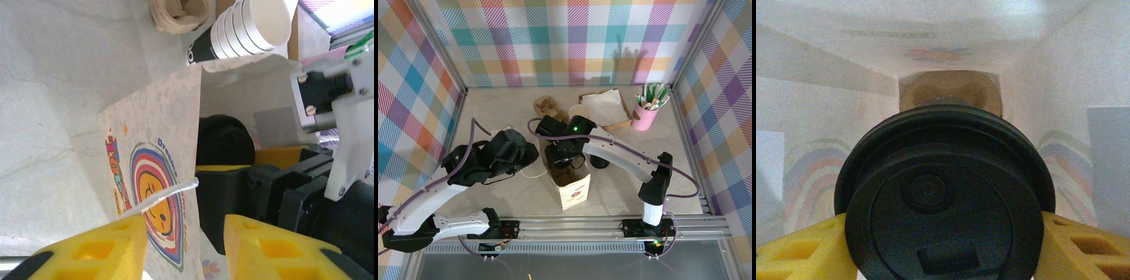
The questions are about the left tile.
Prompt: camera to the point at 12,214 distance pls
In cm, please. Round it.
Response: ~30 cm.

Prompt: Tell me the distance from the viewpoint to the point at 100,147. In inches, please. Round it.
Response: ~14 in.

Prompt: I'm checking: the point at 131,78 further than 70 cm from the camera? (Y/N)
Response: N.

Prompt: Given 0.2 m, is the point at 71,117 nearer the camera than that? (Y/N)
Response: N.

